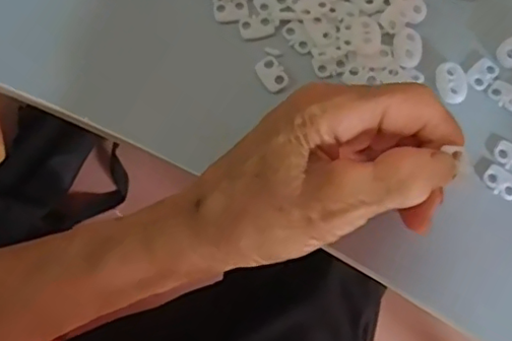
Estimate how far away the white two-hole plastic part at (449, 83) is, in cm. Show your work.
Endpoints: (452, 62), (452, 104)
Real span ≈ 2.2 cm
Apparent span = 104 - 62 = 42 px
Focal length ≈ 620 px
Depth = focal length × real span / apparent span = 620 × 2.2 / 42 = 32.5 cm
